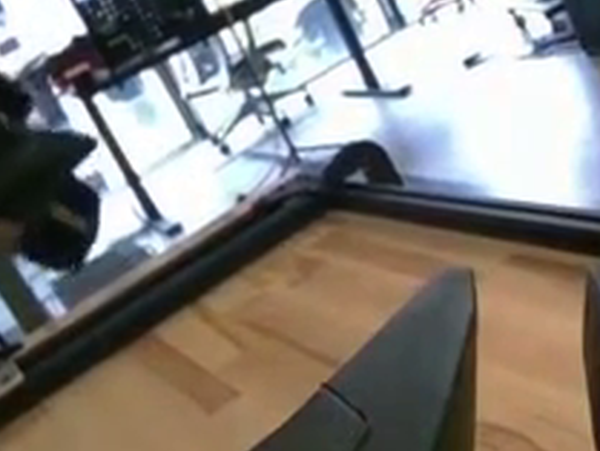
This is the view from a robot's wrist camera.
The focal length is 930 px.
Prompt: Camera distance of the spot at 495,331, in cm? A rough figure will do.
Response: about 50 centimetres

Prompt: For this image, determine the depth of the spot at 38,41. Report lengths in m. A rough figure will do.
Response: about 4.88 metres

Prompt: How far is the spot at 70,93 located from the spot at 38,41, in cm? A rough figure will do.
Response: about 53 centimetres

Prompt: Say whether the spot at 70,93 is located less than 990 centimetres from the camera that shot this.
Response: yes

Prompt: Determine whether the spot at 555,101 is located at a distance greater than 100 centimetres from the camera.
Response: yes

